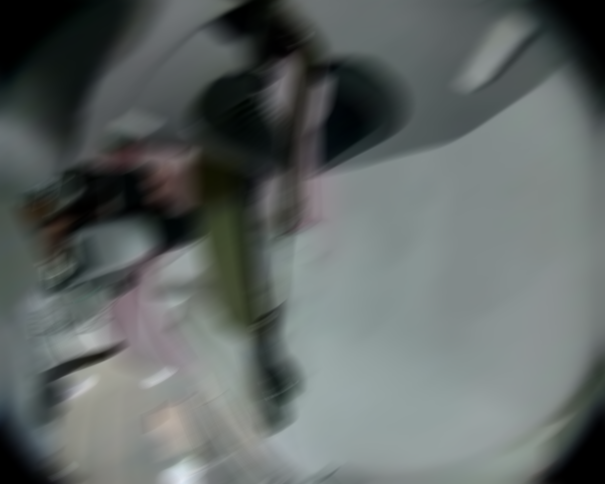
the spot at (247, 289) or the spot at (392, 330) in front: The spot at (247, 289)
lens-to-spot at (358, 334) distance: 0.280 m
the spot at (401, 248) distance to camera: 0.237 m
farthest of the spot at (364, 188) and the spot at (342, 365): The spot at (342, 365)
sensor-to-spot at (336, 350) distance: 0.295 m
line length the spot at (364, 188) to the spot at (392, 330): 0.275 m
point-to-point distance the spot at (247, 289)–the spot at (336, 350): 0.301 m
